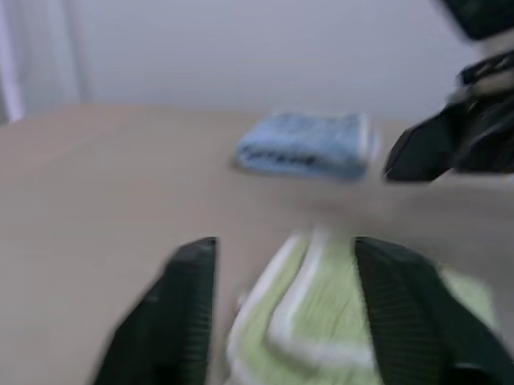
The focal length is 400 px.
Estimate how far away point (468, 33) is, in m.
0.21
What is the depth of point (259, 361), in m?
0.21
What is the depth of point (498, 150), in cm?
19.7
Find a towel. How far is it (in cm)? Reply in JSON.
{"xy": [292, 145], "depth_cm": 43.3}
